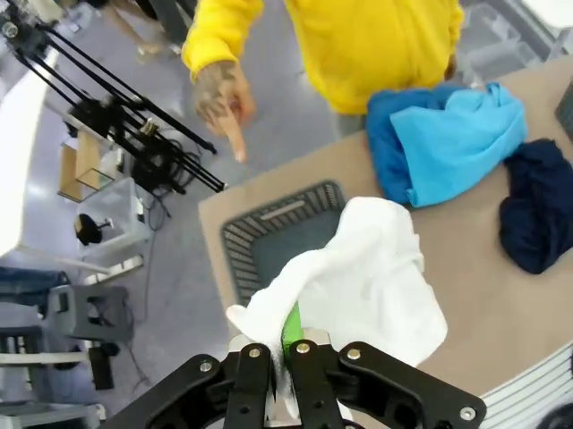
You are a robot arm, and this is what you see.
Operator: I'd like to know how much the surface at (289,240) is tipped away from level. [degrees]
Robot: around 0°
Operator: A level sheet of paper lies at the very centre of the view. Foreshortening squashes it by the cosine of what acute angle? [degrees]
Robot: around 22°
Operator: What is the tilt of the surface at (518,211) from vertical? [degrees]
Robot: around 69°
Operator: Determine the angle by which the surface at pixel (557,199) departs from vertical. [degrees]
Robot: around 70°
